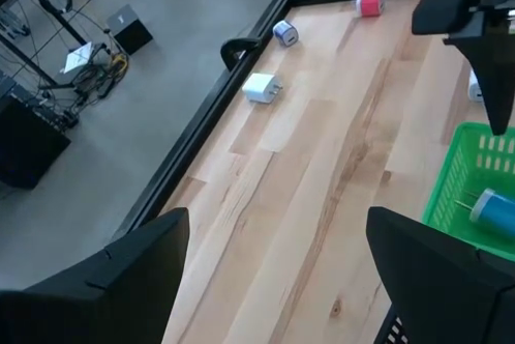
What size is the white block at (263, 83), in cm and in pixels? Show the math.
True span ≈ 5.0 cm
Opposite edges: (251, 101), (271, 74)
Apparent span = √((271 - 251)² + (101 - 74)²) = 34 px
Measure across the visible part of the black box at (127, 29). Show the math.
True span ≈ 26.4 cm
Opposite edges: (116, 38), (140, 21)
Apparent span = √((140 - 116)² + (38 - 21)²) = 29 px
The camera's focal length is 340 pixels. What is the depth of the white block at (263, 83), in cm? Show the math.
Depth = focal length × true span / apparent span = 340 × 5.0 / 34 = 50.0 cm
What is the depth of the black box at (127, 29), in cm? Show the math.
Depth = focal length × true span / apparent span = 340 × 26.4 / 29 = 309.5 cm
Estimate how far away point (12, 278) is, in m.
1.990
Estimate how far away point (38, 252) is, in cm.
202.7
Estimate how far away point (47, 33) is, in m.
4.001
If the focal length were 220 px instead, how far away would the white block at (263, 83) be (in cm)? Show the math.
Depth = focal length × true span / apparent span = 220 × 5.0 / 34 = 32.4 cm
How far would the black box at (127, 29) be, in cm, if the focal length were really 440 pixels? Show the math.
Depth = focal length × true span / apparent span = 440 × 26.4 / 29 = 400.6 cm
